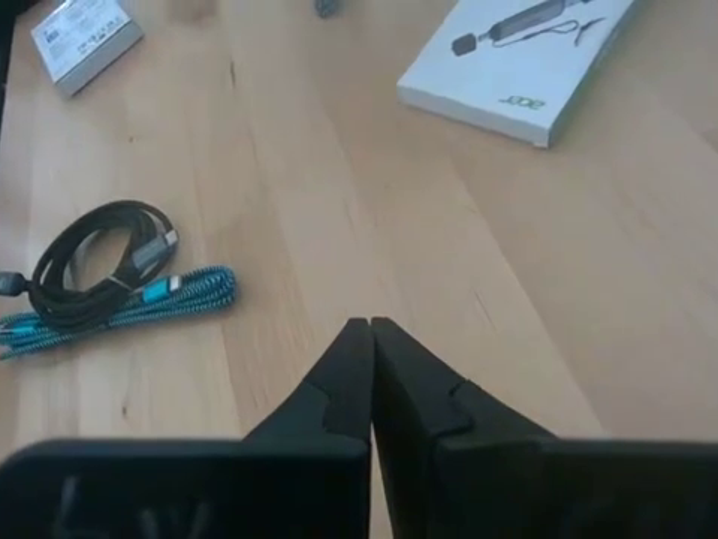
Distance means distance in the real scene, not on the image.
1. distance from the spot at pixel 491,259 to the spot at pixel 225,412? Roughly is fine. Answer in a sentence.
Going straight from the spot at pixel 491,259 to the spot at pixel 225,412 covers 14 centimetres.
2. depth from camera for the spot at pixel 207,95
Roughly is fine. Answer in a sentence.
Relative to the camera, the spot at pixel 207,95 sits at a depth of 34 centimetres.
3. Does the spot at pixel 295,35 appear deeper in the image than the spot at pixel 491,259?
yes
4. Tell me the distance between the camera and the spot at pixel 614,166. Roughly is fine. Answer in a sentence.
The image puts the spot at pixel 614,166 at a depth of 22 centimetres.
5. Depth to the spot at pixel 225,412, please. Roughly is fine. Answer in a sentence.
The camera is separated from the spot at pixel 225,412 by 22 centimetres.
6. As seen in the photo, which lies farther from the camera: the spot at pixel 171,402 or the spot at pixel 144,24? Answer in a sentence.
Comparing the spot at pixel 144,24 and the spot at pixel 171,402, the more distant object is the spot at pixel 144,24.
